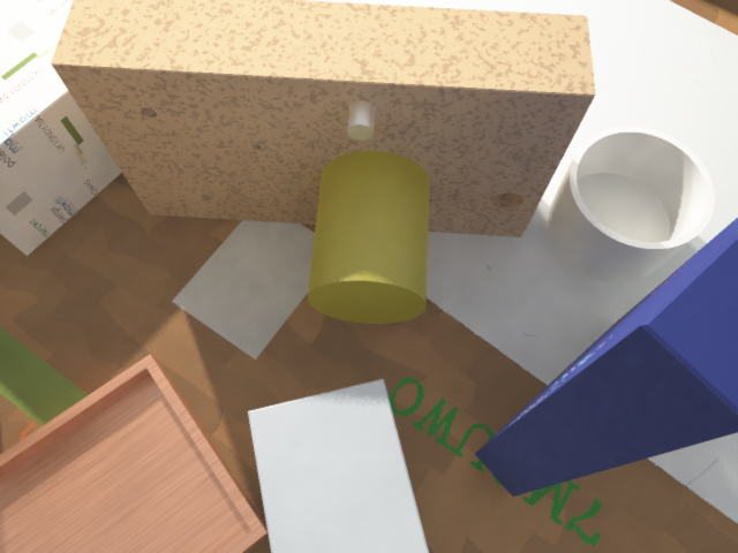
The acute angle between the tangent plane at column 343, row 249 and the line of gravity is 65 deg.
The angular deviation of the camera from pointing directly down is 23 deg.
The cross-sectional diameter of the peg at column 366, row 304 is 5.3 cm.
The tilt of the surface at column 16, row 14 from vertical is 90 deg.
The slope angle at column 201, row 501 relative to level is 0 deg.
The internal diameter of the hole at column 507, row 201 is 1.5 cm.
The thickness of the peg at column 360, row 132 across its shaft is 1.0 cm.
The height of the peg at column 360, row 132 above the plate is 1.2 cm.
